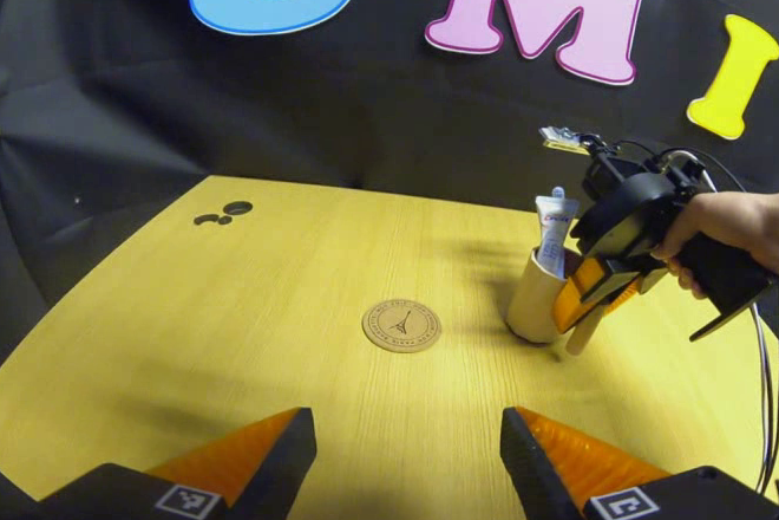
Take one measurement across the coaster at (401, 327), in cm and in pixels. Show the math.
Physical size ≈ 9.0 cm
Opposite edges: (361, 325), (440, 325)
Size in pixels = 440 − 361 = 79 px
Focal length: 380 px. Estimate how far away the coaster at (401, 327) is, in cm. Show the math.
Depth = focal length × physical size / size in pixels = 380 × 9.0 / 79 = 43.3 cm
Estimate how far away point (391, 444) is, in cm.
28.2
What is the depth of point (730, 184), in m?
0.58
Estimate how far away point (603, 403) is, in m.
0.33
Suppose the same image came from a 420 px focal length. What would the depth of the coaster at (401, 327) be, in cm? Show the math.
Depth = focal length × physical size / size in pixels = 420 × 9.0 / 79 = 47.8 cm
